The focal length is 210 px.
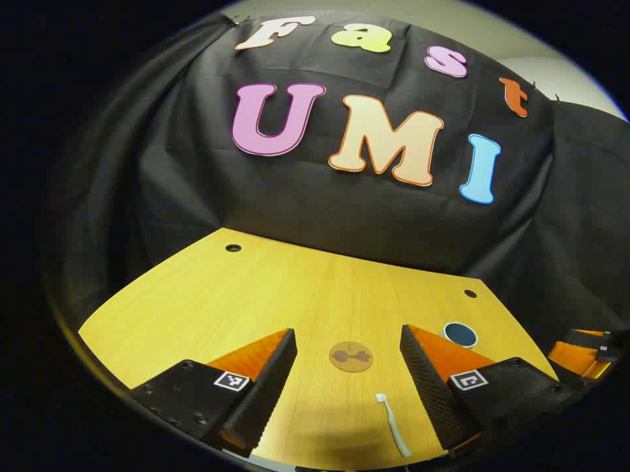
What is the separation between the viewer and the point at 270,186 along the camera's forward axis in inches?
26.14

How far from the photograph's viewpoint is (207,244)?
0.622 m

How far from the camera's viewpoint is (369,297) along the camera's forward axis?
0.509 metres

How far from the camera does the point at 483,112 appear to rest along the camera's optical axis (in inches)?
18.00

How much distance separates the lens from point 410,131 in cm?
54.5

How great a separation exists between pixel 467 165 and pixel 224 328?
88.3 centimetres

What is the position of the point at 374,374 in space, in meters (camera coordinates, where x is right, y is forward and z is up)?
(0.090, 0.278, -0.273)

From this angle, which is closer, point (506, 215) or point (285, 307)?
point (285, 307)

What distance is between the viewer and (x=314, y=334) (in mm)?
367

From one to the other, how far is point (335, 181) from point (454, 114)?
0.522m

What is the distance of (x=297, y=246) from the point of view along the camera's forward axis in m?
0.733

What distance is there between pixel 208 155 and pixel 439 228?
2.893 feet

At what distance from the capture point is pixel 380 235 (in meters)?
0.695

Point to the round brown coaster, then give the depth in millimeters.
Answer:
(352, 356), 318 millimeters

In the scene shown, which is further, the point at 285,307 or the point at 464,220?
the point at 464,220

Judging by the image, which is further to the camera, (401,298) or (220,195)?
(220,195)

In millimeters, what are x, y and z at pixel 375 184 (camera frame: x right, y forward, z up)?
(188, 627, 187)

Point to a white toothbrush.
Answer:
[393, 424]

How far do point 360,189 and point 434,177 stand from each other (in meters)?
0.258
